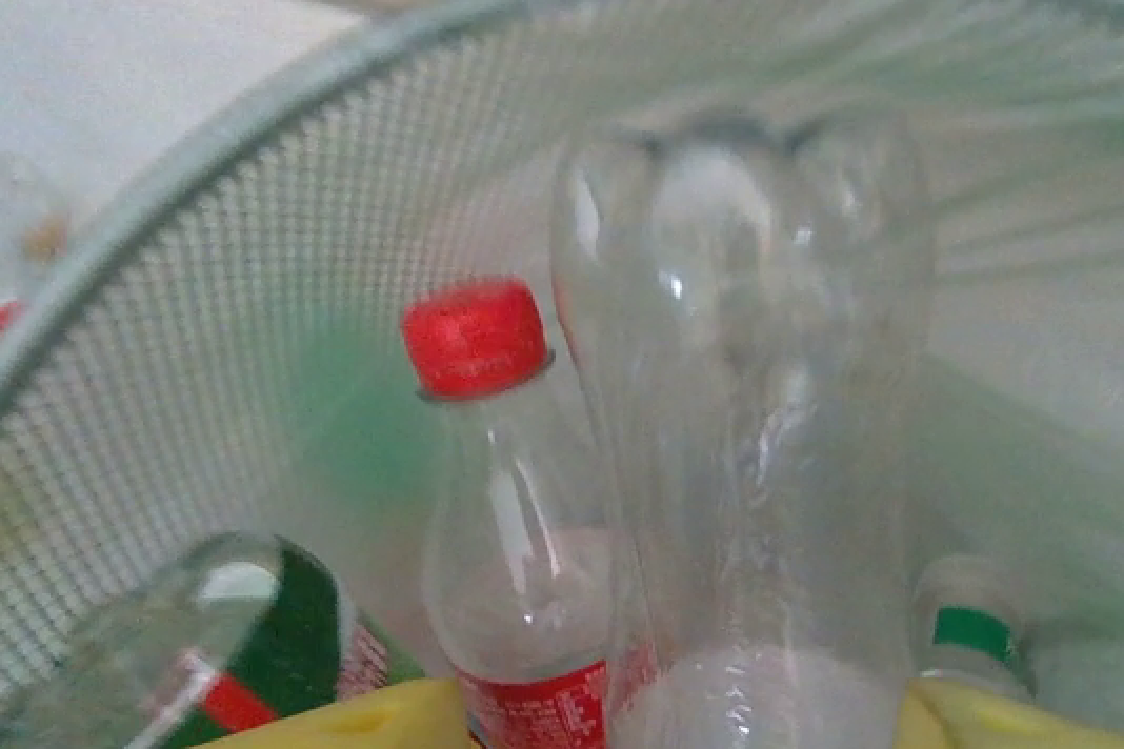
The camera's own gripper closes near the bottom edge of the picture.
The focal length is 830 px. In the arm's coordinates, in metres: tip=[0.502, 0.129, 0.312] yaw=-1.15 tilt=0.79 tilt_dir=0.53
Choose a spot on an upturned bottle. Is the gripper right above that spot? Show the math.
Upturned bottle: at (737, 444)
Spot straight below the gripper: (712, 711)
Offset right in the image: about 0.006 m
Offset up in the image: about 0.045 m
Image right, in the arm's axes = (cos(yaw), sin(yaw)) = (cos(-1.15), sin(-1.15)) = (0.408, -0.913)
Image up, in the arm's axes = (-sin(yaw), cos(yaw)) = (0.913, 0.408)
Move = offset right * image right + offset up * image up = 0.006 * (0.408, -0.913) + 0.045 * (0.913, 0.408) = (0.044, 0.013) m
New position = tip + move = (0.502, 0.129) + (0.044, 0.013) = (0.546, 0.142) m
Distance to move = sqrt(0.044^2 + 0.013^2) = 0.046 m
Lined up (within 0.02 m)? 0.046 >= 0.02, so no
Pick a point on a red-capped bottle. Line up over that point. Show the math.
Red-capped bottle: at (497, 489)
Spot straight below the gripper: (712, 711)
Offset right in the image: about -0.048 m
Offset up in the image: about 0.047 m
Image right, in the arm's axes = (cos(yaw), sin(yaw)) = (cos(-1.15), sin(-1.15)) = (0.408, -0.913)
Image up, in the arm's axes = (-sin(yaw), cos(yaw)) = (0.913, 0.408)
Move = offset right * image right + offset up * image up = -0.048 * (0.408, -0.913) + 0.047 * (0.913, 0.408) = (0.023, 0.063) m
New position = tip + move = (0.502, 0.129) + (0.023, 0.063) = (0.525, 0.192) m
Distance to move = sqrt(0.023^2 + 0.063^2) = 0.067 m
Already lined up (within 0.02 m)? 0.067 >= 0.02, so no
